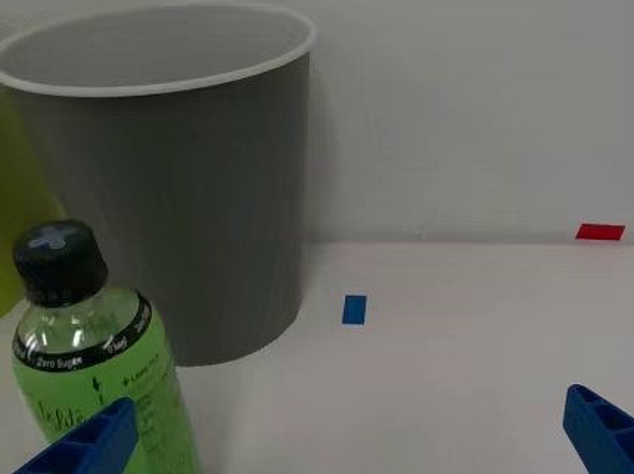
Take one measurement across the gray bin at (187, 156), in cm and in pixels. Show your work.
True span ≈ 16.5 cm
Edge pixels: (52, 184), (302, 184)
Span in the image = 302 − 52 = 250 px
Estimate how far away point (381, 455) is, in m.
0.38
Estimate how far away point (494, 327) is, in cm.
48.2
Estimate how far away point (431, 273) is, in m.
0.54
